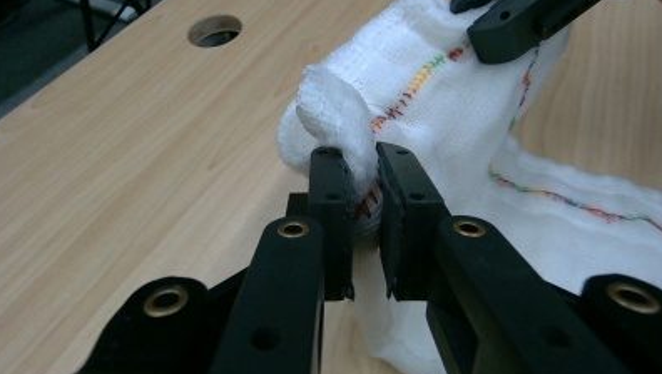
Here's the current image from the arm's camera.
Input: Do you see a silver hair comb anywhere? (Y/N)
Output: N.
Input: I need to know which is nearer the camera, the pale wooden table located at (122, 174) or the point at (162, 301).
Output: point at (162, 301)
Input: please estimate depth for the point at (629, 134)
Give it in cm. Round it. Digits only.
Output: 23
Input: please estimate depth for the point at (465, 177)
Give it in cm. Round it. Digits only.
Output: 13
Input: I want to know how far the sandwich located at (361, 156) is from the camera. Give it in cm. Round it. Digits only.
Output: No sandwich in this image.
